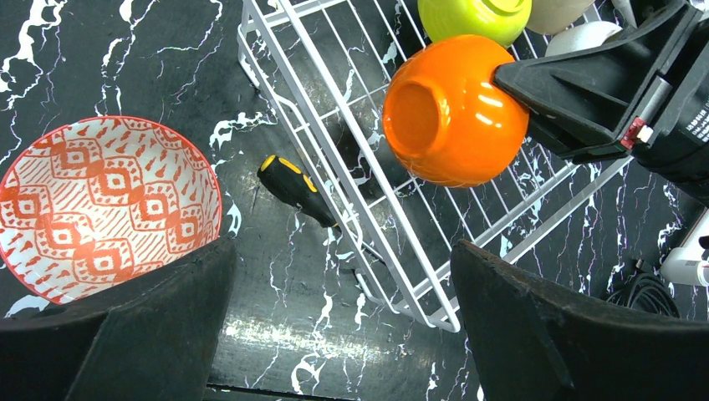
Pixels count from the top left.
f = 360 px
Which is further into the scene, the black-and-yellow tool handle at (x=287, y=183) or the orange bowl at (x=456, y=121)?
Probably the black-and-yellow tool handle.
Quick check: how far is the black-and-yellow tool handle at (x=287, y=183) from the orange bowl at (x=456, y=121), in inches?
Estimated: 5.8 inches.
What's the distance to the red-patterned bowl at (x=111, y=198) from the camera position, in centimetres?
Around 24.9 centimetres.
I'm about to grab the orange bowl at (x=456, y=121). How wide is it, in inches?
Close to 3.5 inches.
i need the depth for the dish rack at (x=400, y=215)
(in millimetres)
Estimated at 210 millimetres.
